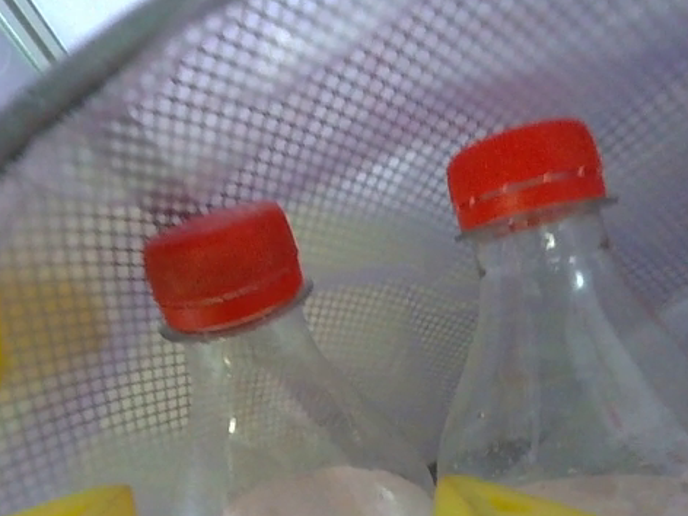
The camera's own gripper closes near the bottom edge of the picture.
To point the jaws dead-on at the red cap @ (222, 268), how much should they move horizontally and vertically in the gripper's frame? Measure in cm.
In the tool frame, pointing the fingers straight at the red cap @ (222, 268) calls for a shift of 1.1 centimetres to the left and 3.2 centimetres up.
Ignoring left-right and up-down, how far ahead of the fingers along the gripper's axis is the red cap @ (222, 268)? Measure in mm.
24 millimetres from the fingertips.
